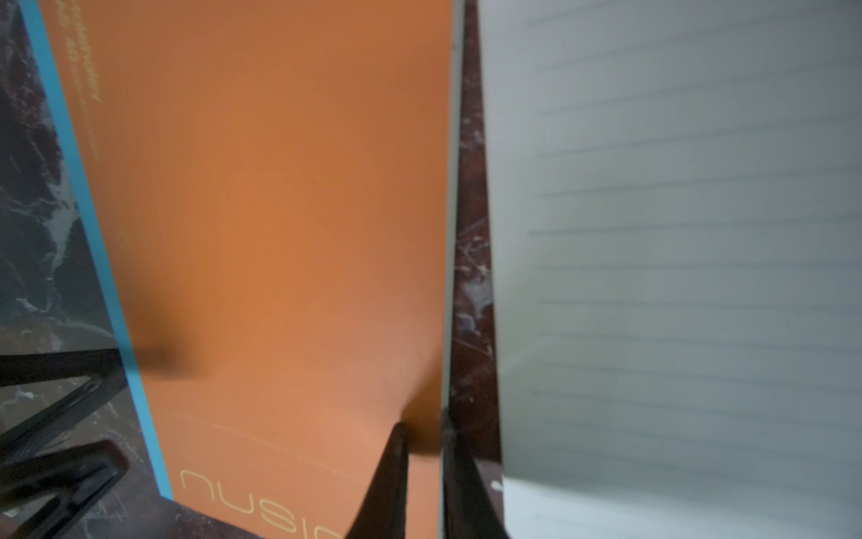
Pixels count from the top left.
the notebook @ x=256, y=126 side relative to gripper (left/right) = left
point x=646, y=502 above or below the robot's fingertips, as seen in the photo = below
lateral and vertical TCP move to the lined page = 4.7 cm right; 8.6 cm up
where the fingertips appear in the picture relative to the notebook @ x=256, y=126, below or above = below
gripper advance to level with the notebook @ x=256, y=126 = 3.1 cm
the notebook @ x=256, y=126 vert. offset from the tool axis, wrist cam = 8.2 cm up
